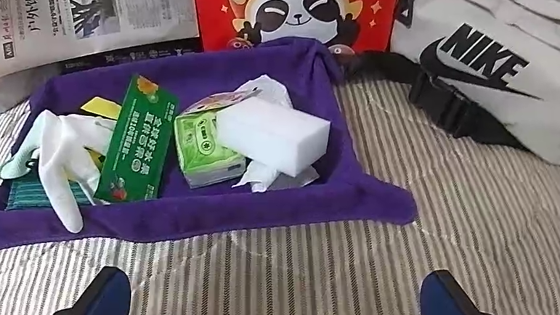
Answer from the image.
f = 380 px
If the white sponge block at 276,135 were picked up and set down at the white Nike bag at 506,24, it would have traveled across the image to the right.
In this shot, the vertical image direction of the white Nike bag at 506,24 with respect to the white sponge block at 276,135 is up.
